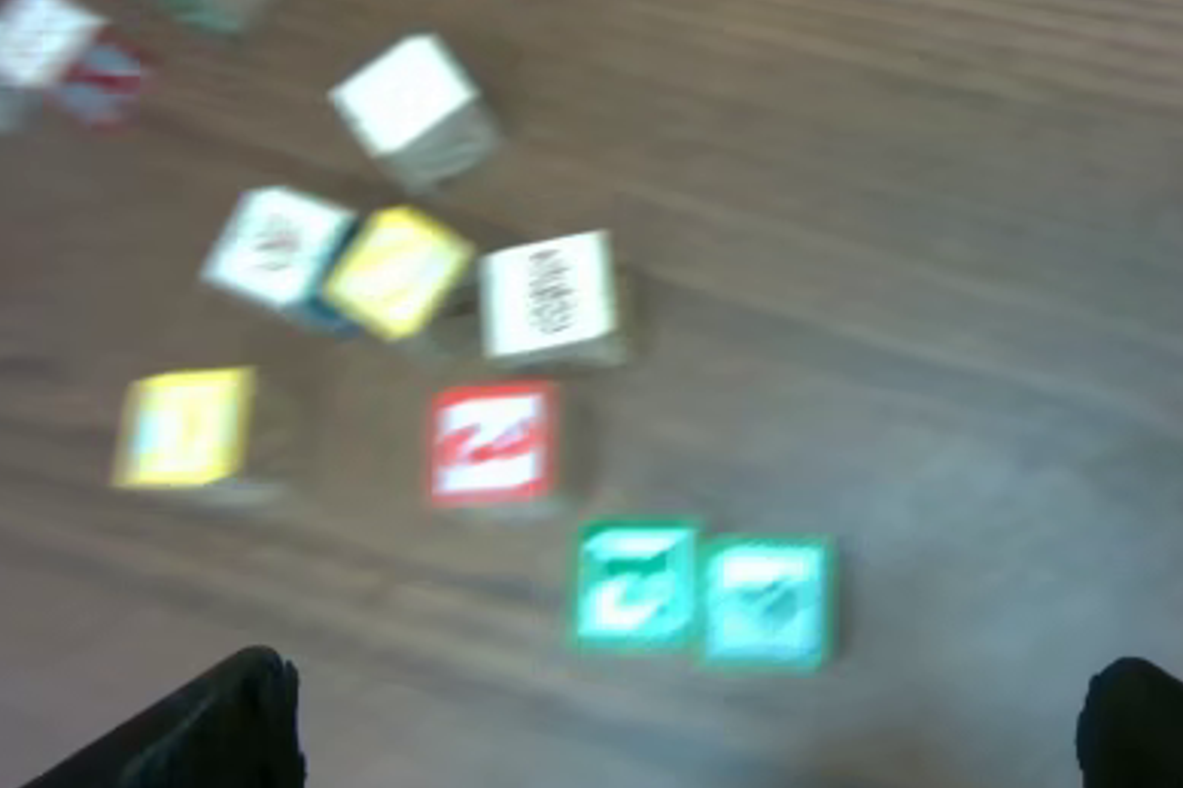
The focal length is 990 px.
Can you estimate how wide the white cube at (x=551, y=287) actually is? 36 mm
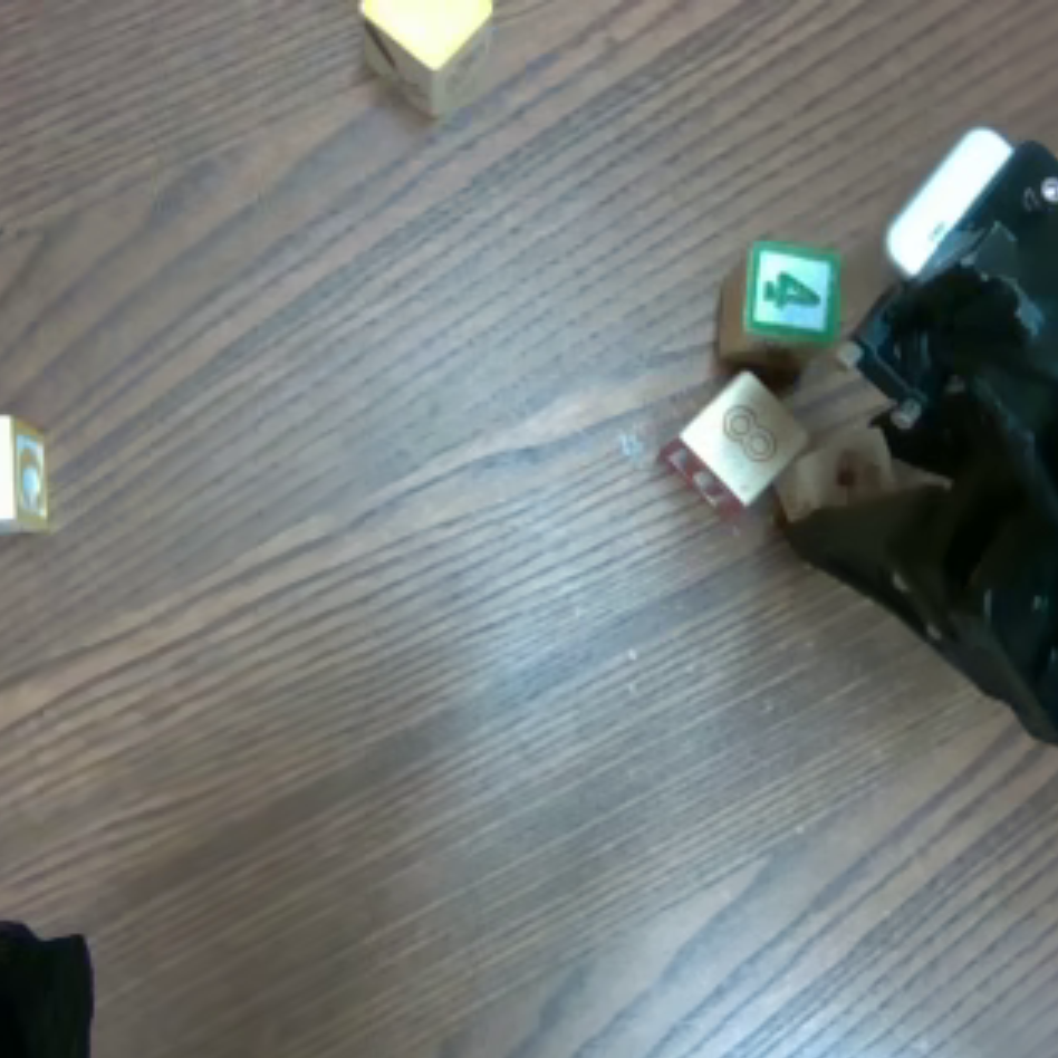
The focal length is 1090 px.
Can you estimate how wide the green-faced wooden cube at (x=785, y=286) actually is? 35 mm
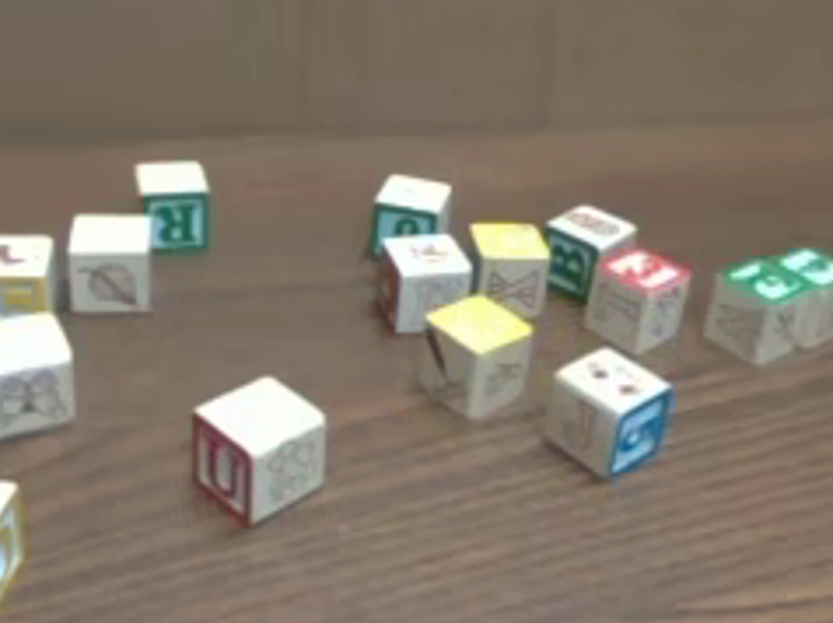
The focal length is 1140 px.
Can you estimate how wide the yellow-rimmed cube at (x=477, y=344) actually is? 37 mm
